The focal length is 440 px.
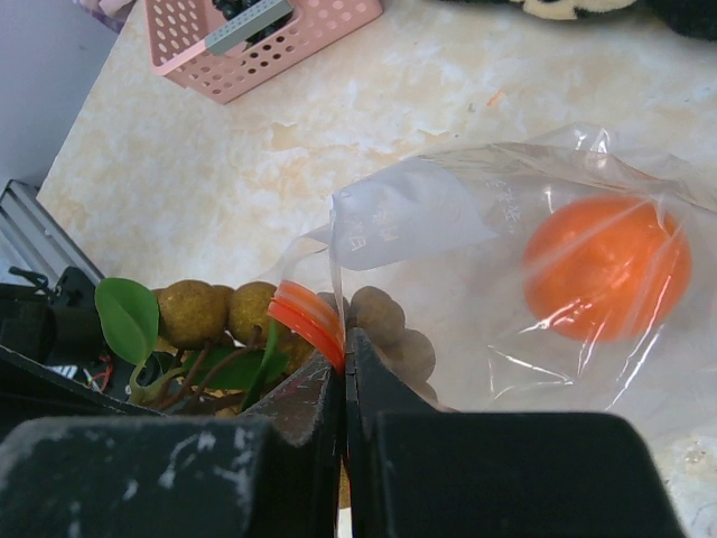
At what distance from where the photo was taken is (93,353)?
0.459 meters

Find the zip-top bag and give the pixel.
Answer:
[448,224]

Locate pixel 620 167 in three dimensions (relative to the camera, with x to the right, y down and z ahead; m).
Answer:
(0.168, -0.067, 0.279)

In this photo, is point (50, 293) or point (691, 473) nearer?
point (691, 473)

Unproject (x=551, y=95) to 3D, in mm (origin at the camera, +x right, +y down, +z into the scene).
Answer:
(141, -129, 318)

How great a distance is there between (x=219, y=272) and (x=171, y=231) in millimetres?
84

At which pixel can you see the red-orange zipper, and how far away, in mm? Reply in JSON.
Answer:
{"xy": [305, 314], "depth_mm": 113}

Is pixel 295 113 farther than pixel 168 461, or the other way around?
pixel 295 113

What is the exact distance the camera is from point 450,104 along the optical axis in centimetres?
35.1

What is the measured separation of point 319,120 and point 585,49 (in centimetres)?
22.0

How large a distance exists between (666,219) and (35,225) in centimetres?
68.6

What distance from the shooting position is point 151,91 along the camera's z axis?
51.3cm

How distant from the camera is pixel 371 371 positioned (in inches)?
3.88

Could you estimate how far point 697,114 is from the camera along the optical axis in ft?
0.911

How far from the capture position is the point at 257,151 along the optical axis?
431mm

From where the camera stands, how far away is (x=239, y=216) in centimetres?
43.0

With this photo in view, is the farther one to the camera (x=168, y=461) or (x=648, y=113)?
(x=648, y=113)

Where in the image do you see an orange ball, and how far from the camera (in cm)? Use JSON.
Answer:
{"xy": [605, 263], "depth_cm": 24.6}

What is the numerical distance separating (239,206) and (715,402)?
1.293 feet

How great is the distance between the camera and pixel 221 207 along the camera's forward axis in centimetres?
44.2
